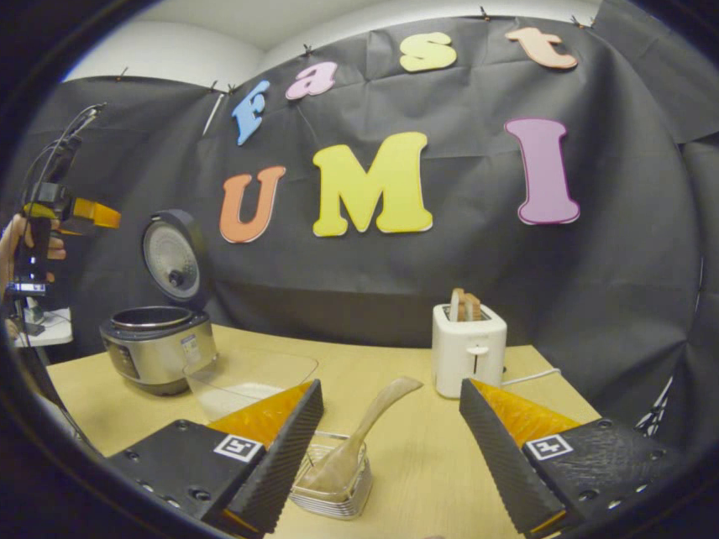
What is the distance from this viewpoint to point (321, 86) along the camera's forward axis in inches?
28.01

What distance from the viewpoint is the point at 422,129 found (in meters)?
0.604

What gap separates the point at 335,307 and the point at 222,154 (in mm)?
766

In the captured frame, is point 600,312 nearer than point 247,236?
Yes

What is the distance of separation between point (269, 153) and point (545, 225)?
812 millimetres

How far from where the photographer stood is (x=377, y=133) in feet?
2.149

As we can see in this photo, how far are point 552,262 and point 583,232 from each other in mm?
109

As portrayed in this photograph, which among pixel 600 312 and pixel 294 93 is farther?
pixel 294 93

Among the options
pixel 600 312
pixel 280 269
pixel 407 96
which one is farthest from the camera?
pixel 280 269

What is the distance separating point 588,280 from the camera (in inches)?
17.98

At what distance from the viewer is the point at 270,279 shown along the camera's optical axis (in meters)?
0.812

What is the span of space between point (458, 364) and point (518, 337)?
10.54 inches

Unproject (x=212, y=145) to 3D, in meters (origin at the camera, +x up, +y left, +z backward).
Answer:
(0.561, 0.599, -0.882)

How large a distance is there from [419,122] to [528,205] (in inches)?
14.11

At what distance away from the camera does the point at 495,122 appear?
514 mm

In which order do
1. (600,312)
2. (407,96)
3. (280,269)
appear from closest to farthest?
(600,312) → (407,96) → (280,269)

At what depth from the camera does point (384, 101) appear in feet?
2.100

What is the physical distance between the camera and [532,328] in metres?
0.538

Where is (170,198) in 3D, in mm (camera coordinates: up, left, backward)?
(366, 851, -977)

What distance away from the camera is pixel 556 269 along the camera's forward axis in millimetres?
496

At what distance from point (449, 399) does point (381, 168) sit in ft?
1.988

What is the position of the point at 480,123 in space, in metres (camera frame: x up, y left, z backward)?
(0.405, -0.277, -0.534)

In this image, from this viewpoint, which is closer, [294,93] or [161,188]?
[294,93]
